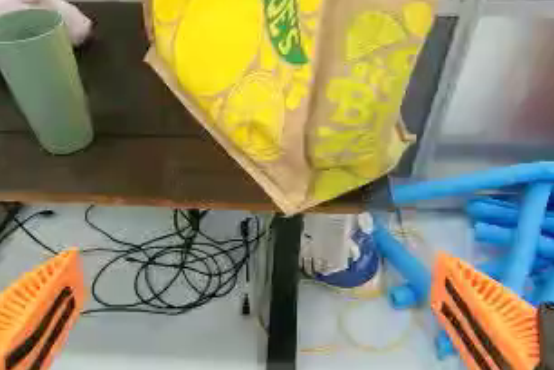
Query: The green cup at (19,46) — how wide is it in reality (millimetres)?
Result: about 76mm
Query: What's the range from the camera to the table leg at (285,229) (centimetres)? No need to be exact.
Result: about 81cm
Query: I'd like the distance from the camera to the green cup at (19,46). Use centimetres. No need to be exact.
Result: about 45cm
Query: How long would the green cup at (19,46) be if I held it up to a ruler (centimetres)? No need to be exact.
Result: about 18cm
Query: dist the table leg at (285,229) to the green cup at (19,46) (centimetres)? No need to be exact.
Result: about 53cm
